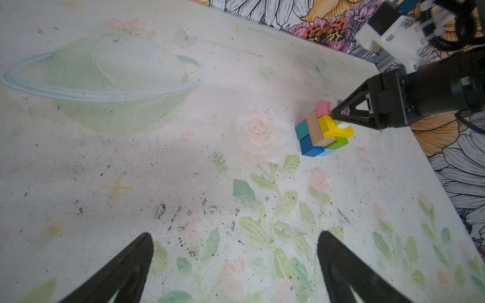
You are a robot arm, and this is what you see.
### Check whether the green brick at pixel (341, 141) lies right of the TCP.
Yes.

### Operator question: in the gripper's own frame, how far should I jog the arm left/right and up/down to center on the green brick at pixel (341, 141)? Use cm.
It's 19.6 cm to the right and 4.6 cm down.

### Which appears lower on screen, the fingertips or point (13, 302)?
Point (13, 302) is lower in the frame.

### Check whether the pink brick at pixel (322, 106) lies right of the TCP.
Yes.

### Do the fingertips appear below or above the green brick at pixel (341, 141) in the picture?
The fingertips appear below the green brick at pixel (341, 141) in the picture.

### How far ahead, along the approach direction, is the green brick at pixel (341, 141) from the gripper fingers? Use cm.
22.0 cm from the fingertips.

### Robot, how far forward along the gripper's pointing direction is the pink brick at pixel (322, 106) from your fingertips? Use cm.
About 24.3 cm along the axis.

